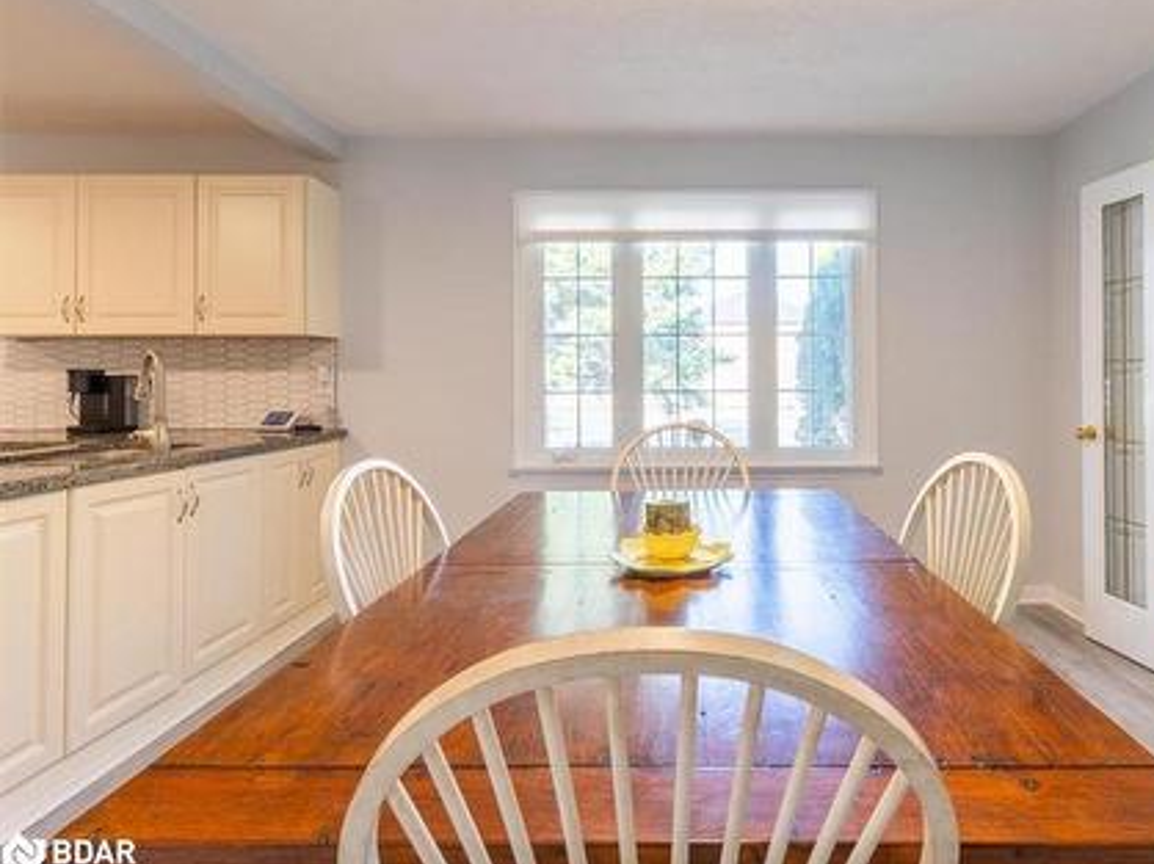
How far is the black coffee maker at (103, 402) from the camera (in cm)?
364.3
